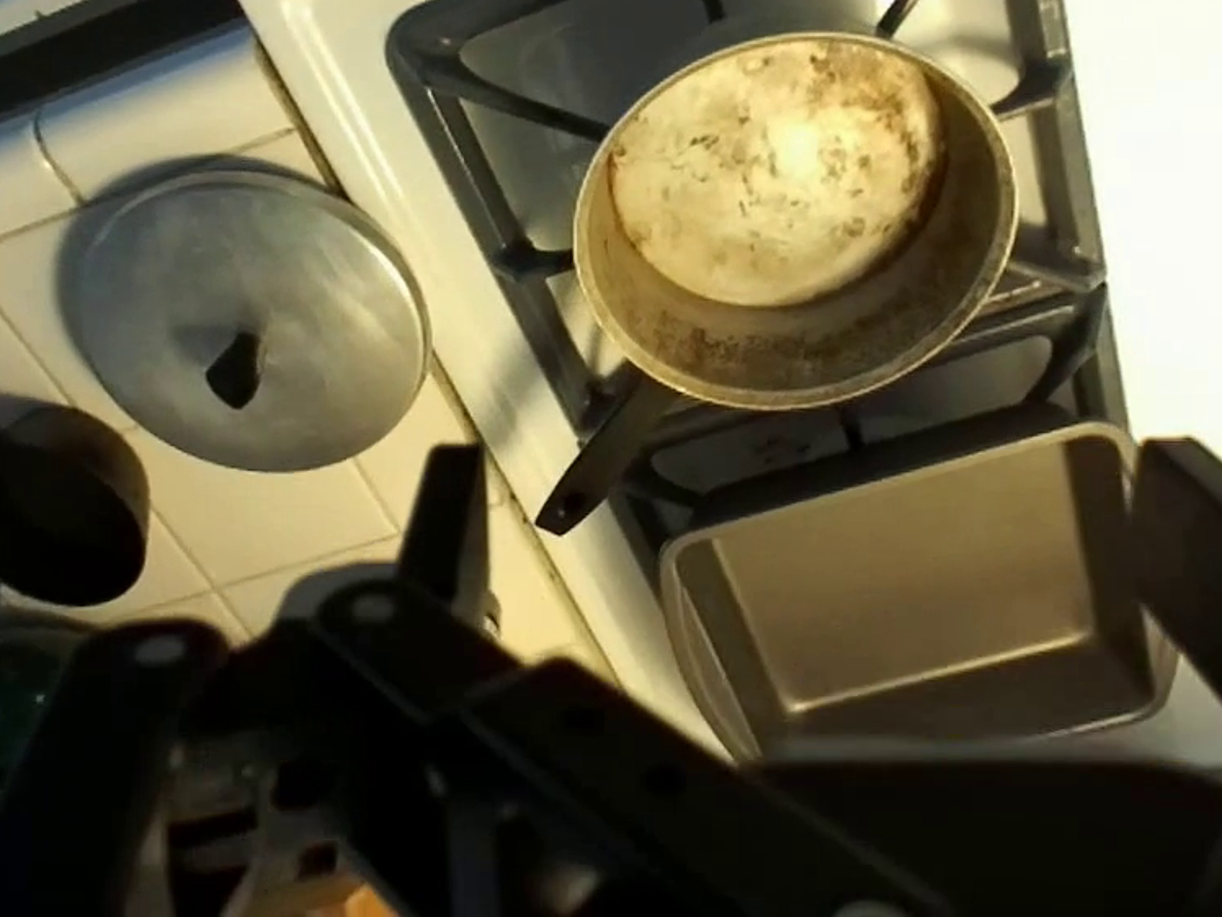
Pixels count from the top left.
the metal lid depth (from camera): 20.4 in
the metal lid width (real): 6.2 in
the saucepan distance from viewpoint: 19.8 in
